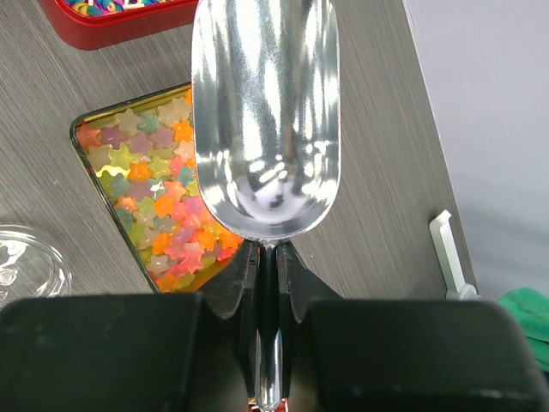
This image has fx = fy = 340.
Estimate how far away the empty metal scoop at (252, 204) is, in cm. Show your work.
Real size: about 4.9 cm
Opposite edges: (207, 205), (332, 203)
Size in pixels = sqrt((332 - 207)^2 + (205 - 203)^2) = 125 px
Distance = focal length * real size / size in pixels = 340 * 4.9 / 125 = 13.3 cm
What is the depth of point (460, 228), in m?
0.625
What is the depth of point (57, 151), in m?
0.275
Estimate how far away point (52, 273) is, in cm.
27.7
